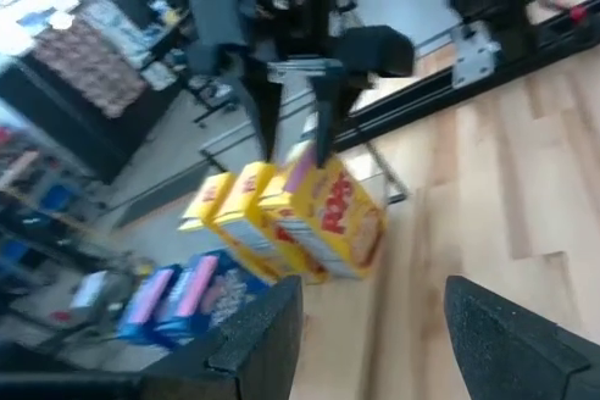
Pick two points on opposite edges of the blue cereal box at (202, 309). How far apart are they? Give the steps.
True span: about 7.3 cm
Edges: (181, 338), (237, 262)
Apparent span = sqrt((237 - 181)^2 + (338 - 262)^2) = 94 px
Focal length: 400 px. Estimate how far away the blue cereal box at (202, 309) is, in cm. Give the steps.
Distance = focal length * true span / apparent span = 400 * 7.3 / 94 = 31.1 cm
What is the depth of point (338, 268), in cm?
39.1
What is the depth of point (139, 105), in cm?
527.7
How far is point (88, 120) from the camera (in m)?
4.848
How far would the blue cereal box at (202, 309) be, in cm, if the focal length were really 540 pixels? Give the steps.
Distance = focal length * true span / apparent span = 540 * 7.3 / 94 = 41.9 cm
